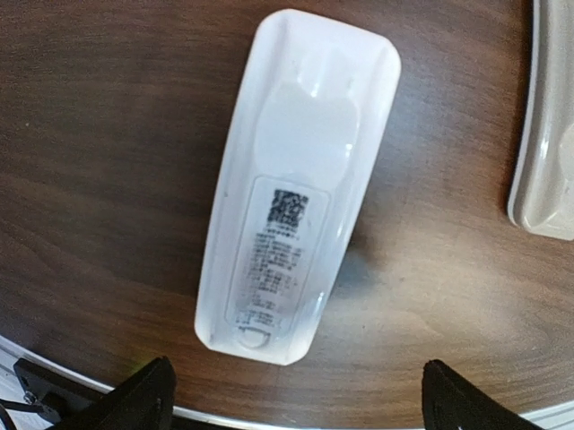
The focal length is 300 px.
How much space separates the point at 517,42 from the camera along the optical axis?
3.66 inches

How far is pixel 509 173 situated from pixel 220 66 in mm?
130

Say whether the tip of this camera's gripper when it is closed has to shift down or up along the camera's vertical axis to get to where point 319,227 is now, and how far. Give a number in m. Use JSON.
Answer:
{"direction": "up", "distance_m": 0.052}

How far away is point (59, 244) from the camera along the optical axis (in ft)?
0.394

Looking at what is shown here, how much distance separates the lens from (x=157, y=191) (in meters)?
0.113

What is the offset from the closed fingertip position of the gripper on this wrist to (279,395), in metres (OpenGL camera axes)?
(-0.010, -0.042, -0.055)

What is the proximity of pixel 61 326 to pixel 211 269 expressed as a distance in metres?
0.123

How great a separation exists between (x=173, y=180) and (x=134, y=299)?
0.208 feet

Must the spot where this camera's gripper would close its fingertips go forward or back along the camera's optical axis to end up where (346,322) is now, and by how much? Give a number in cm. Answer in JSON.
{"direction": "forward", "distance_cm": 4.0}

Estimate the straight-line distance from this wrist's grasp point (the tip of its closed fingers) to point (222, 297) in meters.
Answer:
0.039

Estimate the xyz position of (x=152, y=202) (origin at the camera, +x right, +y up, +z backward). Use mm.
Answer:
(-59, 9, -114)

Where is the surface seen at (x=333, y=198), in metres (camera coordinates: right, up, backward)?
(0.012, 0.008, -0.094)

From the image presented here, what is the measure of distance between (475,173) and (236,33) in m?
0.111

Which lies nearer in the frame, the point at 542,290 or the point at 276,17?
the point at 276,17

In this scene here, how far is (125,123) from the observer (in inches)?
4.11

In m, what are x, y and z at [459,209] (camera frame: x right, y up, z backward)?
(0.071, 0.006, -0.117)

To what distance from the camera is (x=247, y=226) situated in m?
0.094

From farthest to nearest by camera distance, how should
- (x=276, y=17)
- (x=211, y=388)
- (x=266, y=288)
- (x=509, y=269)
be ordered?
(x=211, y=388), (x=509, y=269), (x=266, y=288), (x=276, y=17)

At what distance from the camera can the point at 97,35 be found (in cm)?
9.2

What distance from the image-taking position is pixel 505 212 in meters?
0.117

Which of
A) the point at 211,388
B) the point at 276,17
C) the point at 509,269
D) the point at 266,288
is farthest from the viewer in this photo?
the point at 211,388

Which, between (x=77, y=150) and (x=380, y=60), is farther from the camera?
(x=77, y=150)

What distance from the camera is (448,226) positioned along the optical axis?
119 millimetres

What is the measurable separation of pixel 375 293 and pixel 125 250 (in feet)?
0.373

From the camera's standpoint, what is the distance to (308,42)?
8.0 cm

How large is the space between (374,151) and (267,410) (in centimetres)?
15.0
